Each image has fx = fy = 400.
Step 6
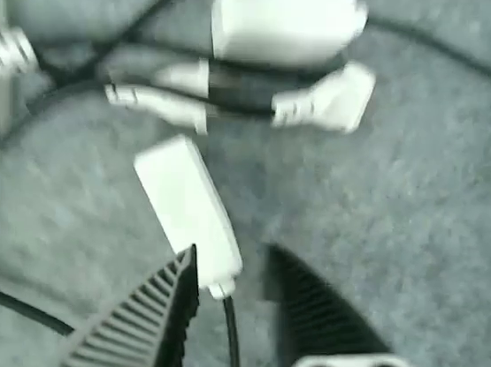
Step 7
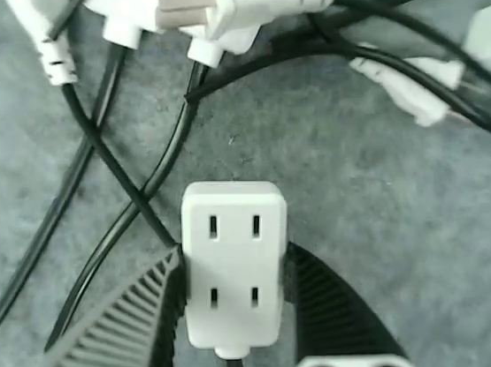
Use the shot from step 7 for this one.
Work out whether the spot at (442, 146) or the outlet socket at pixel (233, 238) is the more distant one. spot at (442, 146)
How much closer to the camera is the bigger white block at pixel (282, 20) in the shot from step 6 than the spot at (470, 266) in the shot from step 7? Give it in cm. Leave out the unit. 3.4
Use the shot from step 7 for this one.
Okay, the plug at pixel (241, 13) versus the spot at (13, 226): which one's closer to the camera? plug at pixel (241, 13)
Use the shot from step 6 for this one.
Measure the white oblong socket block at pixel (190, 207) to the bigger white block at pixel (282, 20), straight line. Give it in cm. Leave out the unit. 6.8
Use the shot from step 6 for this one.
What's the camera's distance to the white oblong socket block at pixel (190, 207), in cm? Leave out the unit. 13.5
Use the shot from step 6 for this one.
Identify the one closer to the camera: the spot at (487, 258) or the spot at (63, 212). spot at (63, 212)
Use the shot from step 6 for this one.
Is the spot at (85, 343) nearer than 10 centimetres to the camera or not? yep
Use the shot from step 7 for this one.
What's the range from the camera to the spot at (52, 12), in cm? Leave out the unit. 11.8
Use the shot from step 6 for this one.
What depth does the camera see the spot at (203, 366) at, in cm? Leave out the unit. 15.4
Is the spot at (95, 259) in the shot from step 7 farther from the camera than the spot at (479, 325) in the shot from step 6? nope
